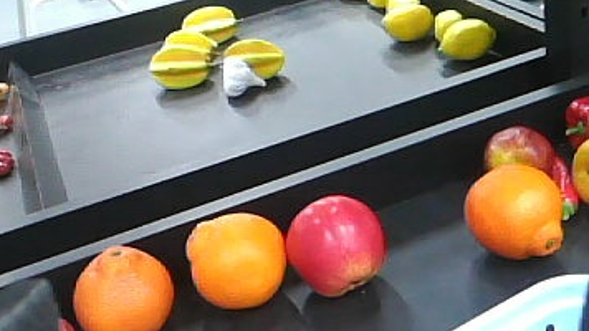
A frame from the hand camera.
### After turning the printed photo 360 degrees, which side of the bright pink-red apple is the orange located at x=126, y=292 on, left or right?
left

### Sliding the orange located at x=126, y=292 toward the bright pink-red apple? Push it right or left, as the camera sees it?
right

